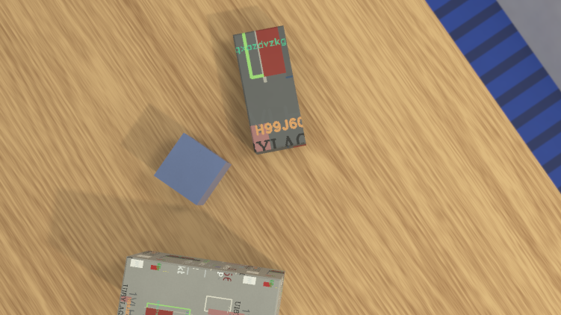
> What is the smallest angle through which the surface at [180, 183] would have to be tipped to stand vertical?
90 degrees.
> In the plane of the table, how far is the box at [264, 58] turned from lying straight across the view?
79 degrees.
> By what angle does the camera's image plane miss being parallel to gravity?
86 degrees.
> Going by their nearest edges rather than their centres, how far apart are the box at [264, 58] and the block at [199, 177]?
1.6 cm.
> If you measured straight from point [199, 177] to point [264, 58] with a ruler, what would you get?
7.6 cm.
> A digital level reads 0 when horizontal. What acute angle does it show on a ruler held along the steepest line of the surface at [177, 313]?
0 degrees.
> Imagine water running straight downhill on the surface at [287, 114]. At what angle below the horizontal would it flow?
0 degrees.
